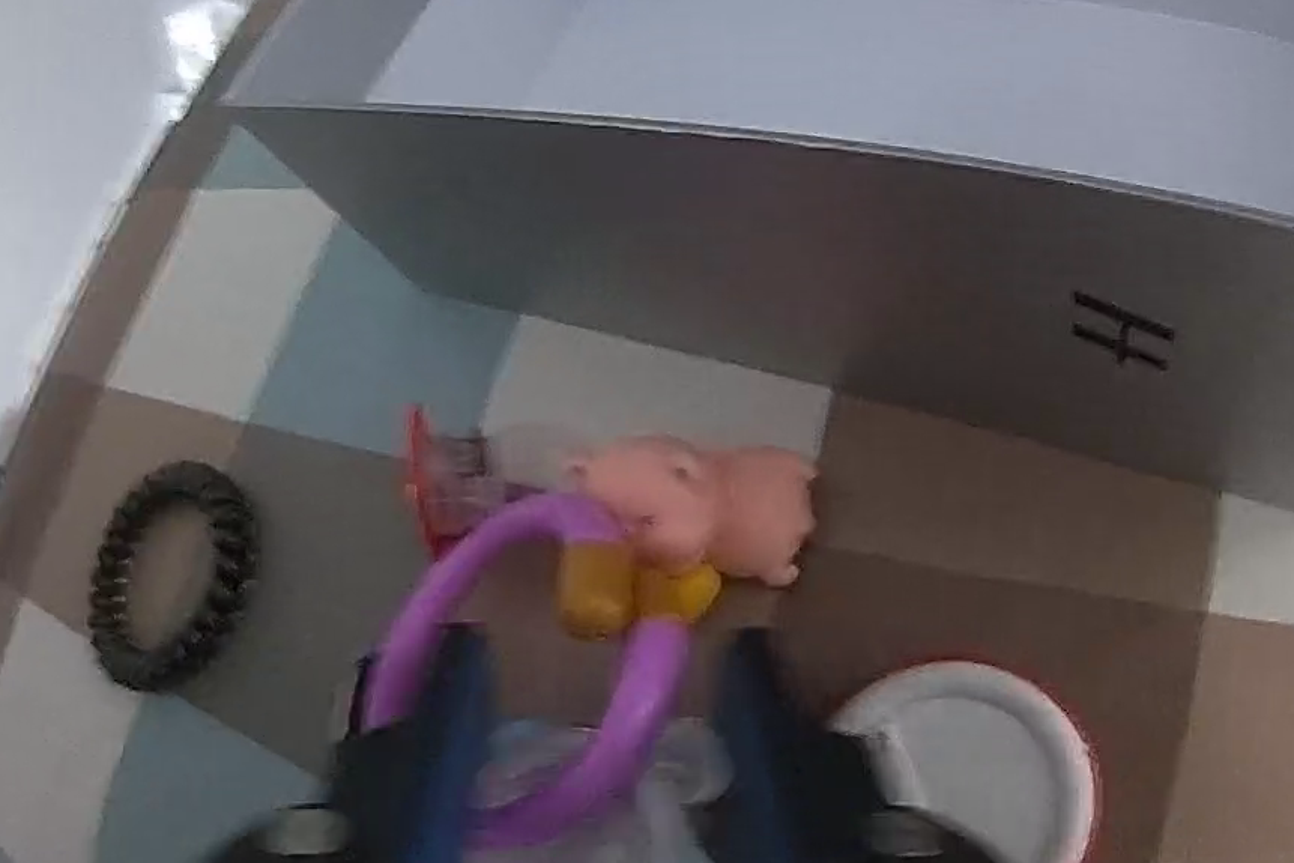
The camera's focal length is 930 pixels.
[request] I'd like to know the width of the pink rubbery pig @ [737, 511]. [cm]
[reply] 1.7 centimeters
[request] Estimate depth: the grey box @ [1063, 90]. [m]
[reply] 0.146 meters
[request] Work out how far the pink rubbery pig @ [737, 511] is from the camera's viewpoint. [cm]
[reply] 13.0 centimeters
